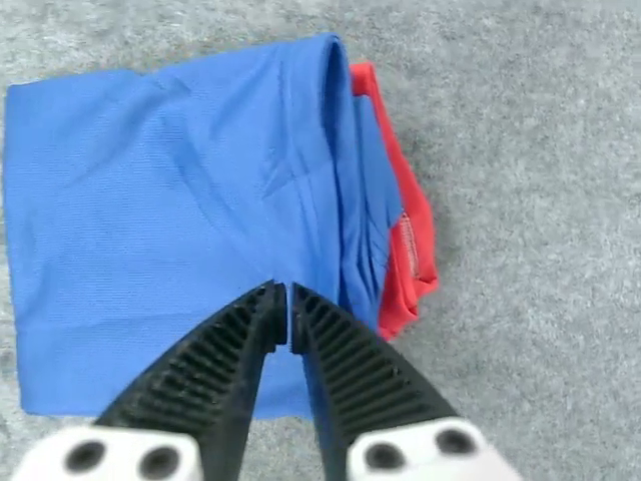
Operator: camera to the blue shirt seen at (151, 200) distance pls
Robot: Roughly 20.5 centimeters.
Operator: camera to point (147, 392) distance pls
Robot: Roughly 9.0 centimeters.
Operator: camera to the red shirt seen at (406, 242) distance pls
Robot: Roughly 21.1 centimeters.
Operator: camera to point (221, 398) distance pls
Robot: Roughly 9.0 centimeters.
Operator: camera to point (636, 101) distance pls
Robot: Roughly 28.2 centimeters.
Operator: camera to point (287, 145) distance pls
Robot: Roughly 17.4 centimeters.
